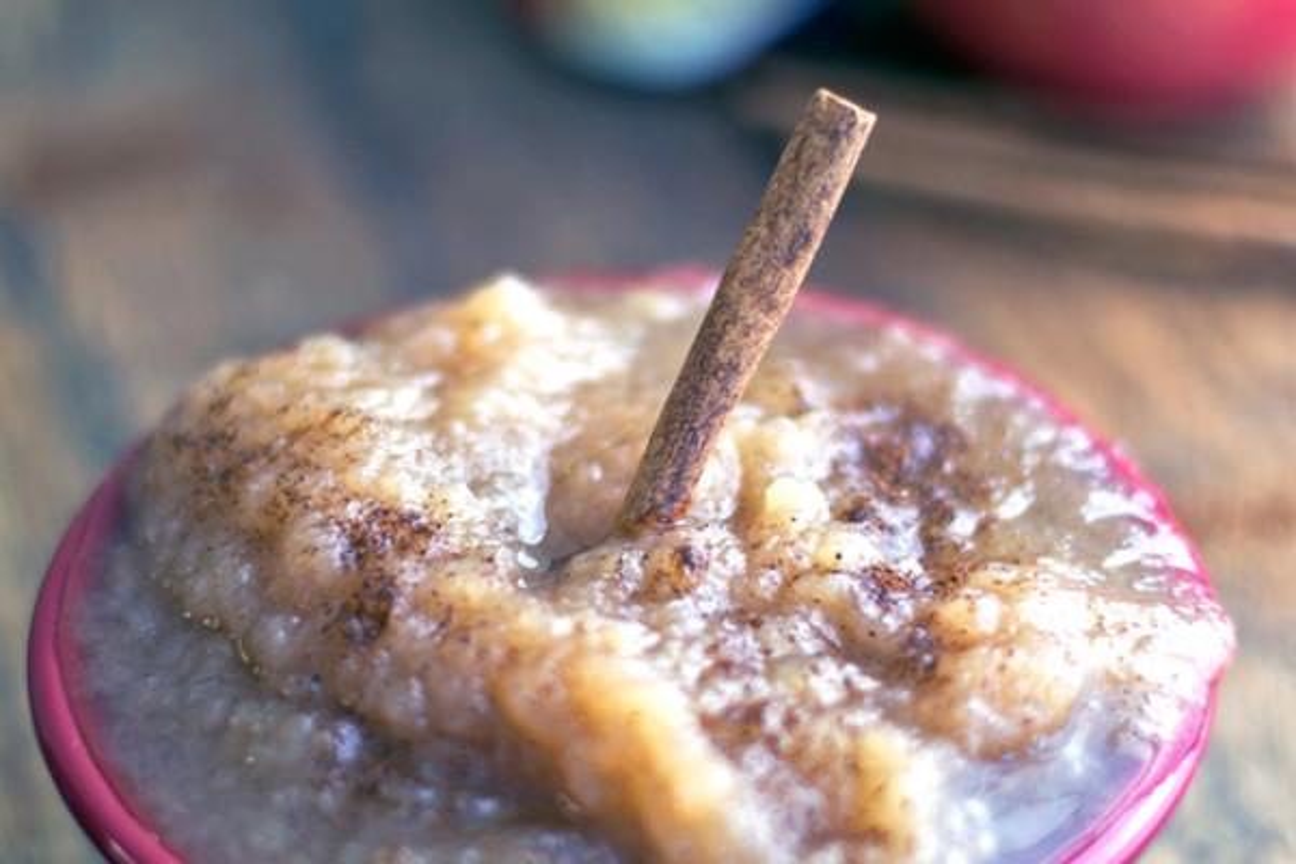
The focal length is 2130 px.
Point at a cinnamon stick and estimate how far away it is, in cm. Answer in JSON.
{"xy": [746, 307], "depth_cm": 23.1}
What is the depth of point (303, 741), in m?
0.214
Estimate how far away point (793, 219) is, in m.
0.228
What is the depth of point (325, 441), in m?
0.234
